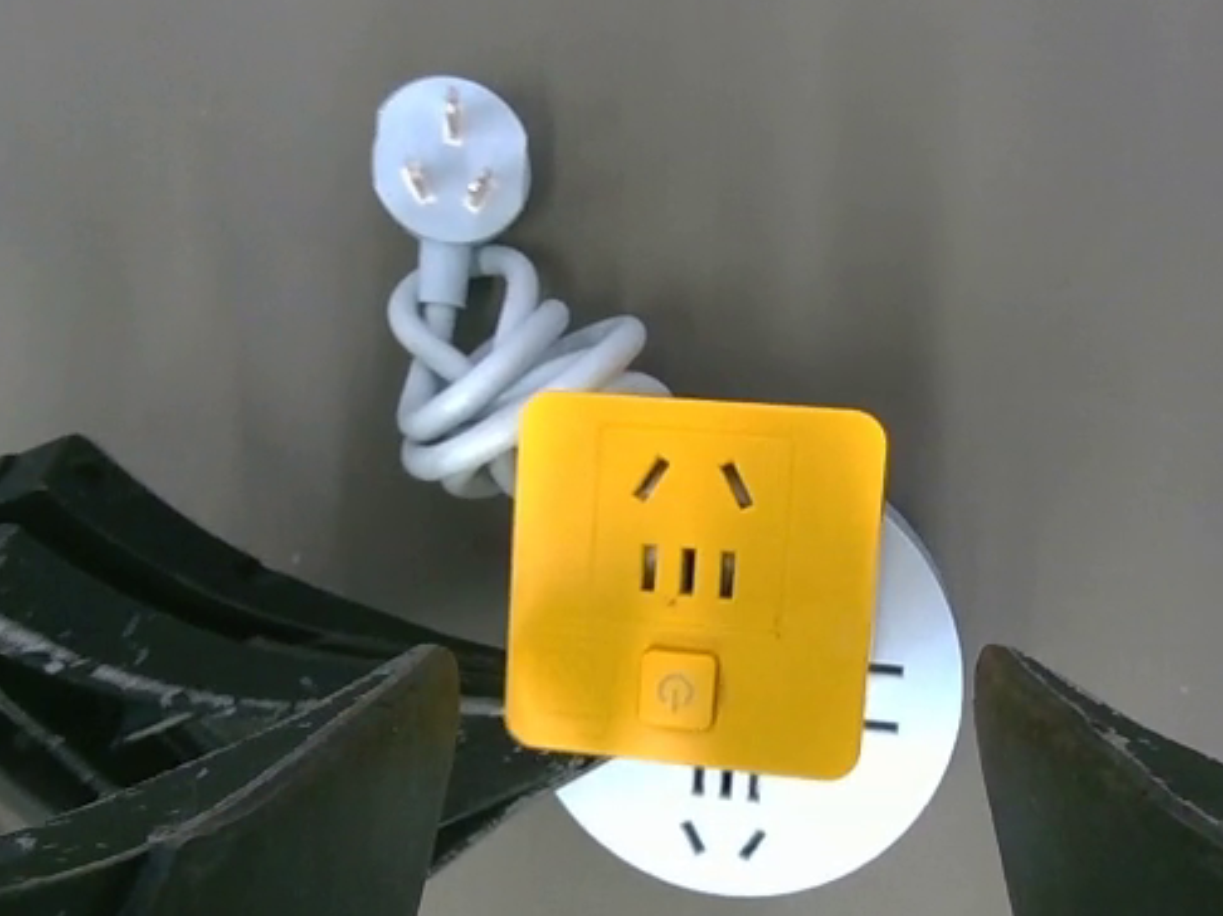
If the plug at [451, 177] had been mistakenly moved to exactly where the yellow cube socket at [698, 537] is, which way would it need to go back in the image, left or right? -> Left.
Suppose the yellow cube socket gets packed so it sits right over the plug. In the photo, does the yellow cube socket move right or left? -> Left.
